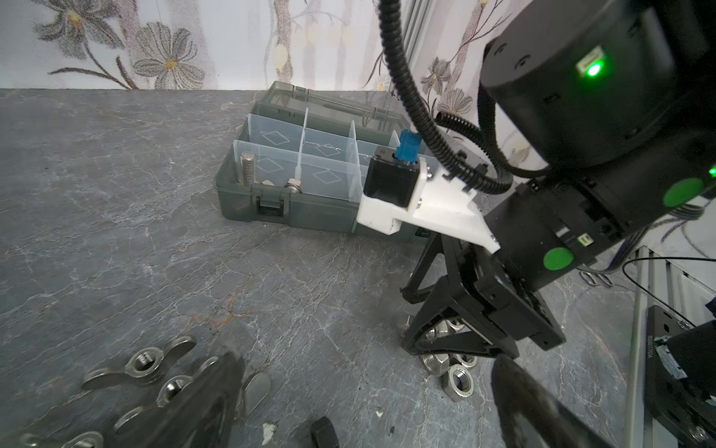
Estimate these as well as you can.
Looking through the camera, the spot at pixel (525, 131) is about 11.1 centimetres away.
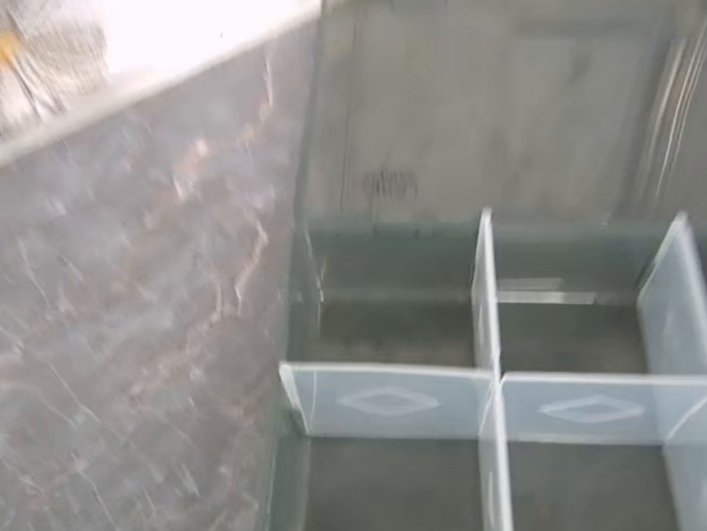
Looking through the camera, the spot at pixel (109, 520) is about 25.9 centimetres away.
